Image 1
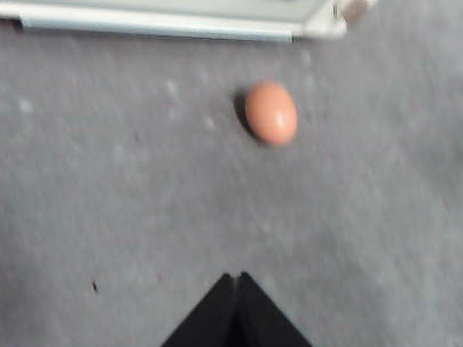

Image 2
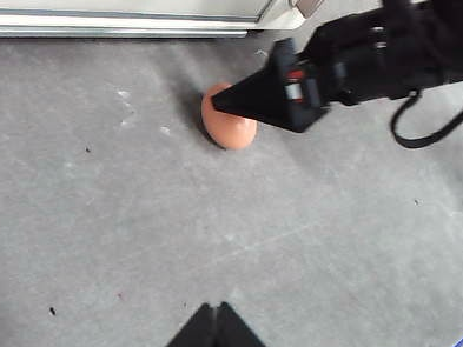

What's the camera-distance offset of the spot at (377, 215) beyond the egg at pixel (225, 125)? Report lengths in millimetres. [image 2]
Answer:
79 millimetres
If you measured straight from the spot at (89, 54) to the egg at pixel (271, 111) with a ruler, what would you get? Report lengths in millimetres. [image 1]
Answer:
155 millimetres
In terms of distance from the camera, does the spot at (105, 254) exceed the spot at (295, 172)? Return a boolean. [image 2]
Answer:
false
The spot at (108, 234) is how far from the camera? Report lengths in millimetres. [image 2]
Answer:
356 millimetres
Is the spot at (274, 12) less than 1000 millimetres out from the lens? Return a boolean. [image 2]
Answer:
true
